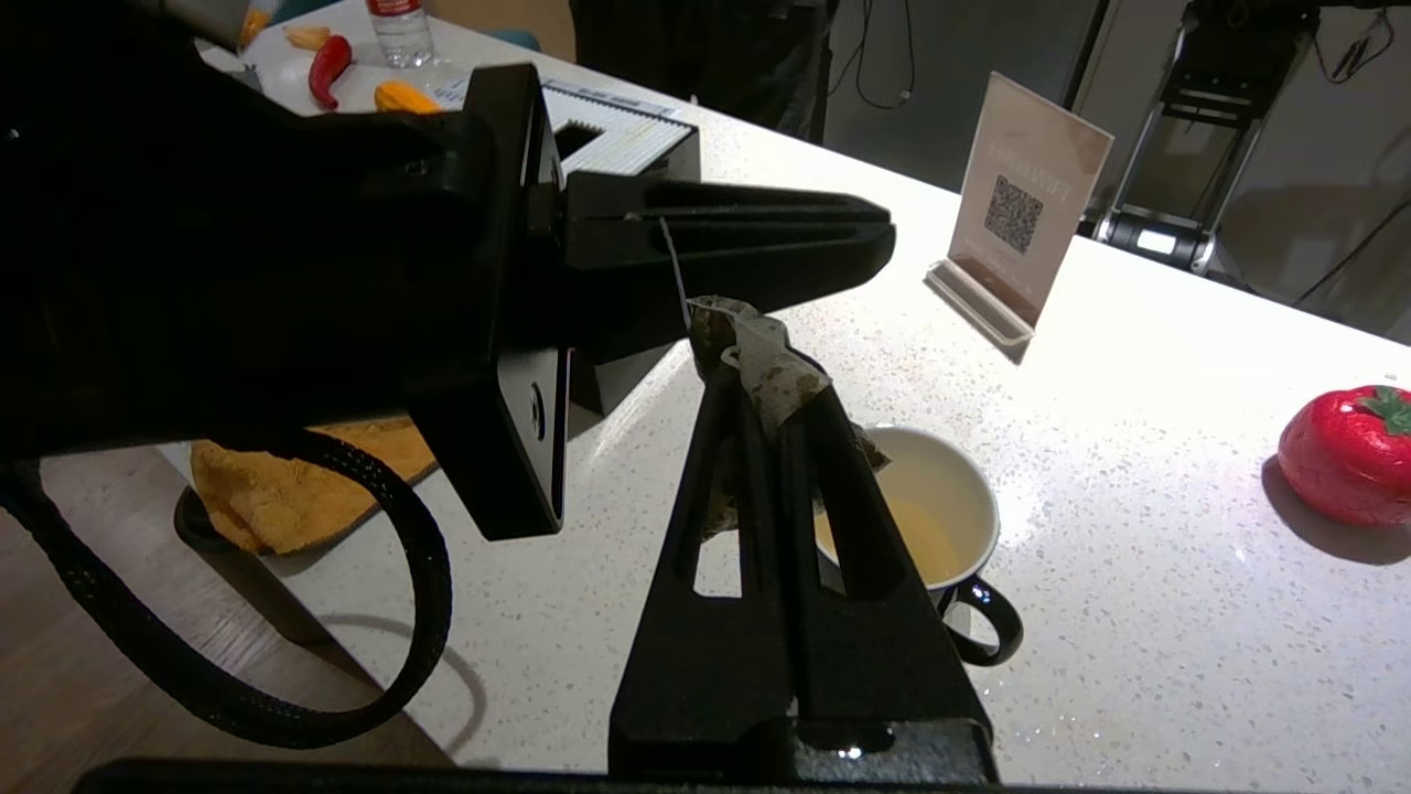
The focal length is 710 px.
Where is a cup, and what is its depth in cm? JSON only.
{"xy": [938, 494], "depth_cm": 35.5}
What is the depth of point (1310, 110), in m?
1.330
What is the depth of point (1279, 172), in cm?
142.8
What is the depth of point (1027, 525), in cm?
42.5
